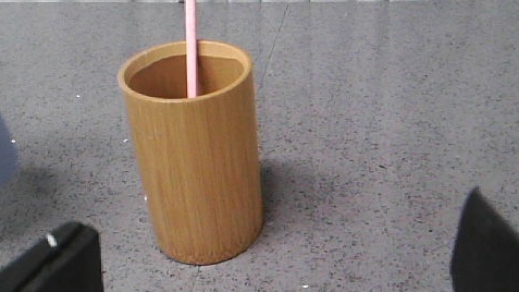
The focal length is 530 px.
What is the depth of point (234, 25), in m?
0.69
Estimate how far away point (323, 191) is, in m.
0.42
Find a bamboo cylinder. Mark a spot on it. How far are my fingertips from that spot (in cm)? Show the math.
Where the fingertips would meet: at (276, 256), depth ≈ 11.7 cm
Bamboo cylinder: at (195, 144), depth ≈ 30.7 cm
Ahead = object depth − fingertip depth = 30.7 − 11.7 = 19.0 cm
Right of the fingertips ≈ -4.2 cm
Down from the fingertips ≈ -1.2 cm
Total distance = √(ahead² + right² + down²) = √(19.0² + (-4.2)² + (-1.2)²) = 19.5 cm
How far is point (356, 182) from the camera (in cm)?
42.2
